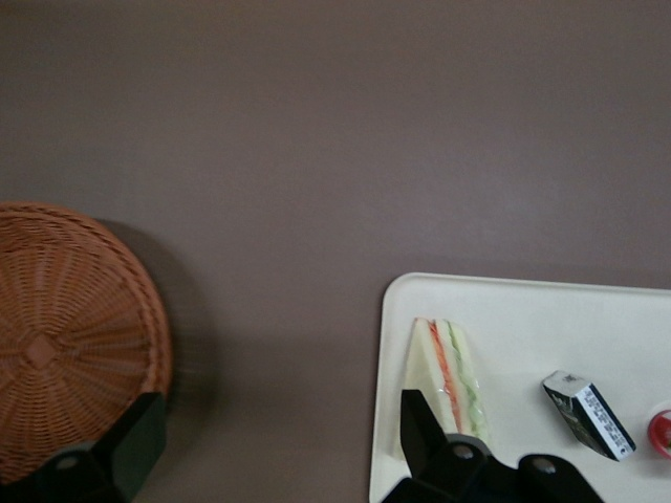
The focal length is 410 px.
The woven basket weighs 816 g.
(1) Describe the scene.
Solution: A round brown woven basket sits at the left on a plain grey-brown surface. At the lower right, a white tray holds a triangular sandwich, a small black and white box and part of a red round object. Black gripper parts show along the bottom edge.
(2) Would you say the tray at (545, 314) lies more than 20 centimetres from where the camera is?
Solution: Yes
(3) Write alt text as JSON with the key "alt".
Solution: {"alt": "Overhead view of a woven basket and a white tray holding a sandwich, a small black and white box and a red round item"}
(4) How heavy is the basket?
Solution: 816 g
(5) Work out which of the surface at (448, 21) and the surface at (160, 331) is closer to the camera. Answer in a sentence.
Solution: That would be the surface at (160, 331).
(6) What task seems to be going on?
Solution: Moving items between tray and basket
